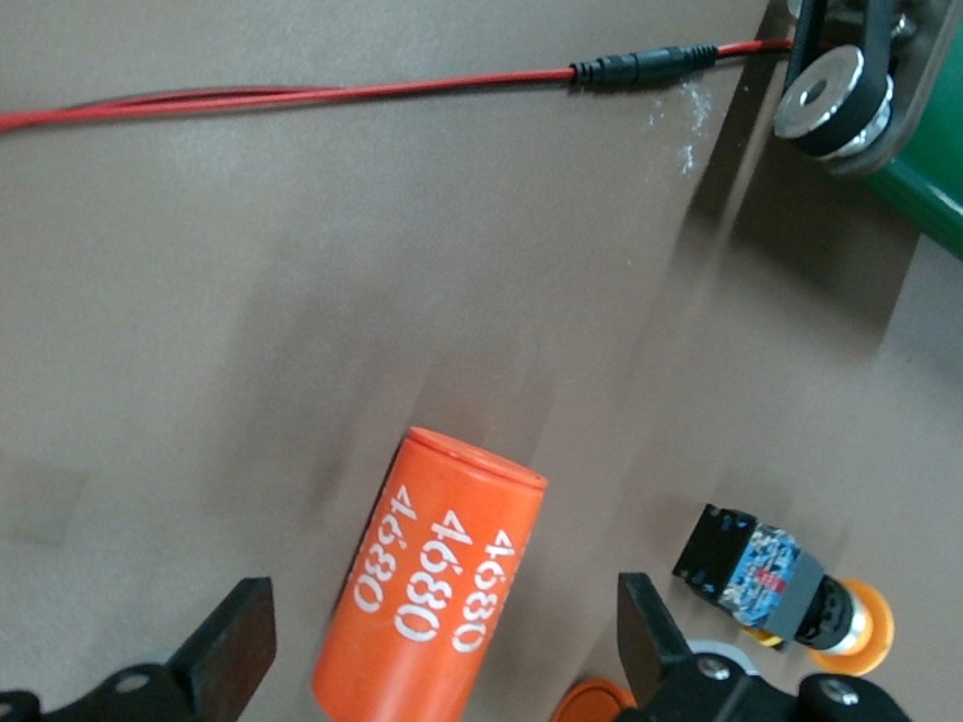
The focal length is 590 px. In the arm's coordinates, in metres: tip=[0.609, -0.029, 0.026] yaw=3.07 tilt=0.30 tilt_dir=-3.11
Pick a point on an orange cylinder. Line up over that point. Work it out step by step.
Orange cylinder: at (431, 599)
Where the gripper would land: (449, 588)
Offset right in the picture ≈ -0.007 m
Offset up in the picture ≈ -0.001 m
Picture right, in the arm's axes = (cos(yaw), sin(yaw)) = (cos(3.07), sin(3.07)) = (-0.997, 0.072)
Picture up, in the arm's axes = (-sin(yaw), cos(yaw)) = (-0.072, -0.997)
Move = offset right * picture right + offset up * picture up = -0.007 * (-0.997, 0.072) + (-0.001) * (-0.072, -0.997) = (0.007, 0.000) m
New position = tip + move = (0.609, -0.029) + (0.007, 0.000) = (0.616, -0.029) m
Distance to move = sqrt(0.007^2 + 0.000^2) = 0.007 m
Lined up before the move (within 0.02 m)? 0.007 < 0.02, so yes
